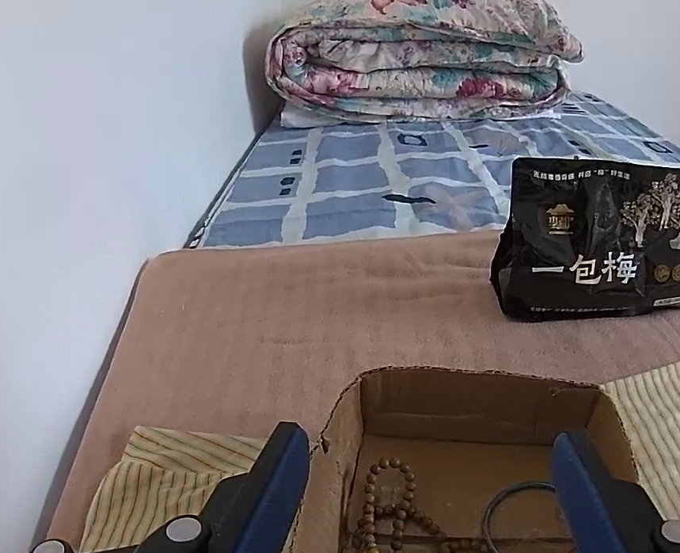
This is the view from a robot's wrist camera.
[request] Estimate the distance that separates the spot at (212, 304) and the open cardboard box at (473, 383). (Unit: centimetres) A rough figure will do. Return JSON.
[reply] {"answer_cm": 29}
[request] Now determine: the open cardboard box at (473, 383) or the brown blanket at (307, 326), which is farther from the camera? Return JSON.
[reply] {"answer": "brown blanket"}
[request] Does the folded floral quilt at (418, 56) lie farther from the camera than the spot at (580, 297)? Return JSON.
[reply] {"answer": true}
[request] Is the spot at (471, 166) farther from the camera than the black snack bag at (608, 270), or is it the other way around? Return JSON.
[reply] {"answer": "spot at (471, 166)"}
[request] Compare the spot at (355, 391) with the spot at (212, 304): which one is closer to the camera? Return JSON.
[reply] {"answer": "spot at (355, 391)"}
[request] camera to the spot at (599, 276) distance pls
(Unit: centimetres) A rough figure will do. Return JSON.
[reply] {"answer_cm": 40}
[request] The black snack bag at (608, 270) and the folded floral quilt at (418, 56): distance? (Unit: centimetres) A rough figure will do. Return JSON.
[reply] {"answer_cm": 81}
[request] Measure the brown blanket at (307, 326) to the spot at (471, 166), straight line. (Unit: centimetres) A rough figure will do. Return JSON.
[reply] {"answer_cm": 50}
